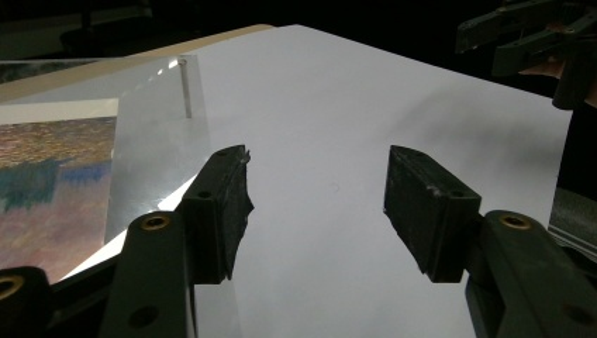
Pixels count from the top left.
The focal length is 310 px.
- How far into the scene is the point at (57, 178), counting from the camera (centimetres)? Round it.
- about 19 centimetres
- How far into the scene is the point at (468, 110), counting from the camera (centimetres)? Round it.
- about 41 centimetres
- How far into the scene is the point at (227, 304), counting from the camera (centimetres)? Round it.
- about 18 centimetres
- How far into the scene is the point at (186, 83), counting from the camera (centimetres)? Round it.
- about 27 centimetres
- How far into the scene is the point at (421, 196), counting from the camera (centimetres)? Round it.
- about 9 centimetres
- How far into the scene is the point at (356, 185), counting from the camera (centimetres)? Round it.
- about 28 centimetres
